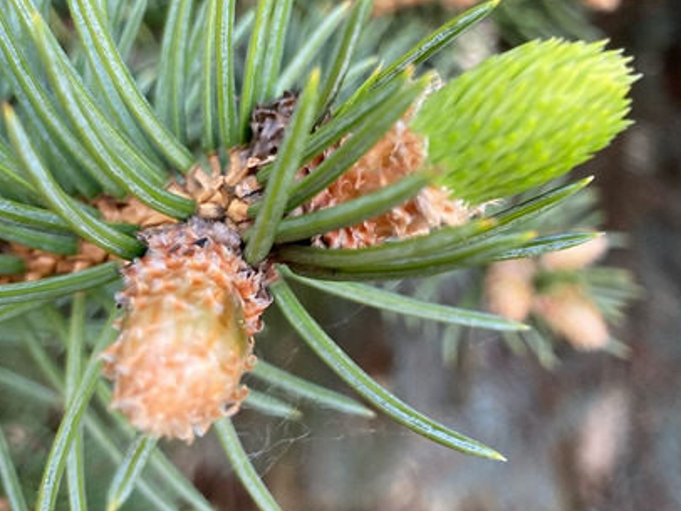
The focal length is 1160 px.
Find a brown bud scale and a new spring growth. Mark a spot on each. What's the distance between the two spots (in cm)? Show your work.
Brown bud scale: pixel (185, 329), depth ≈ 7.4 cm
New spring growth: pixel (492, 138), depth ≈ 7.7 cm
Offset in the image plane ≈ 2.3 cm
Depth offset = 7.7 - 7.4 = 0.3 cm
Total distance = √(offset in the image plane² + depth offset²) = √(2.3² + 0.3²) = 2.3 cm
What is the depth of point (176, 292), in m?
0.076
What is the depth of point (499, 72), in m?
0.078
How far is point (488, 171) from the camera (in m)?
0.078
